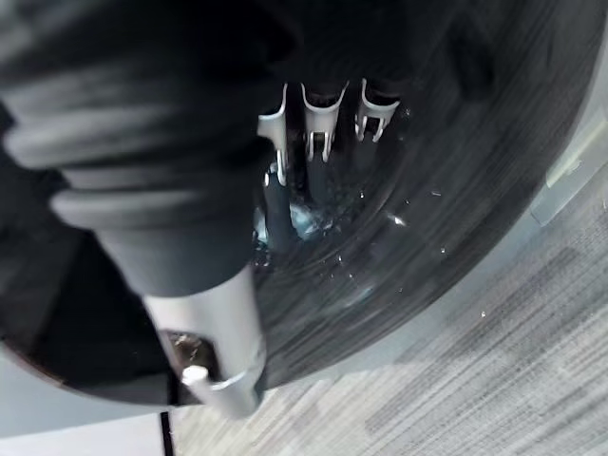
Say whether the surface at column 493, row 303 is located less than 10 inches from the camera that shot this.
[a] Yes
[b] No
[b] No
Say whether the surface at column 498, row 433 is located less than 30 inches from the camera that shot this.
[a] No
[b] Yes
[b] Yes
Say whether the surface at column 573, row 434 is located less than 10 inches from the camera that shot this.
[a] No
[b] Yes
[a] No
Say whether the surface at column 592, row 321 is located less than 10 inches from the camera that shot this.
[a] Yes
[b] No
[b] No
